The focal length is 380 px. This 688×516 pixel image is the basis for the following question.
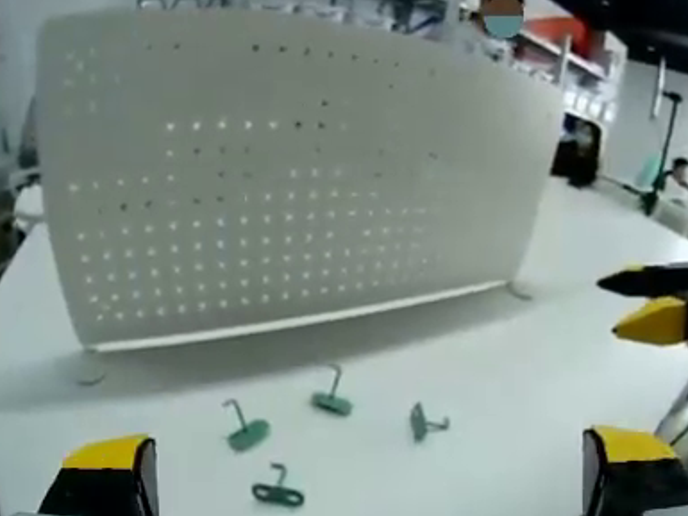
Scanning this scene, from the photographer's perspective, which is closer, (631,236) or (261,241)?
(261,241)

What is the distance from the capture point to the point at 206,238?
0.389 meters

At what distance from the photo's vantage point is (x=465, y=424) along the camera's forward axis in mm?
368

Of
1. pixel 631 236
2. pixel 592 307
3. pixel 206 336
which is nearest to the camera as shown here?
pixel 206 336

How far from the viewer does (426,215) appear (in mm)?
503

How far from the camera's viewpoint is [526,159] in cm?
53.9

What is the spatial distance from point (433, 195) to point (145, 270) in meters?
0.367

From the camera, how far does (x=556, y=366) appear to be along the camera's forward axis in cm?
46.1

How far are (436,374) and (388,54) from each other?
37.7cm

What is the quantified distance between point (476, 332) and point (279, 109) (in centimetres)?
40.1

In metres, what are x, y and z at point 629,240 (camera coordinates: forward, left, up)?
(1.073, -1.013, 0.067)

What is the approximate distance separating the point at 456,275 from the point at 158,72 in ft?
1.656

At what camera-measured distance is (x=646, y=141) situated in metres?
3.764

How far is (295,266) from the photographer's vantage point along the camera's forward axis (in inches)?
17.90

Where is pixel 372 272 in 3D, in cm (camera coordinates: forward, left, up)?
(51.0, -3.8, -1.9)

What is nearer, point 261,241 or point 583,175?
point 261,241

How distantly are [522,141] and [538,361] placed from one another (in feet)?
1.081

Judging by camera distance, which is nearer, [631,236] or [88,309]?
[88,309]

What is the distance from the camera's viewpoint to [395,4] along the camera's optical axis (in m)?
2.593

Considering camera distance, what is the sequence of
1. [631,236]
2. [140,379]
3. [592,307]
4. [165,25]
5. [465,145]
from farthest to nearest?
[631,236]
[592,307]
[465,145]
[140,379]
[165,25]

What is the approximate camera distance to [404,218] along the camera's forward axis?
0.490 meters

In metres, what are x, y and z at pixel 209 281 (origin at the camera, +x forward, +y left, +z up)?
(0.414, 0.153, -0.026)

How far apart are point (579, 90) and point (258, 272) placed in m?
4.475
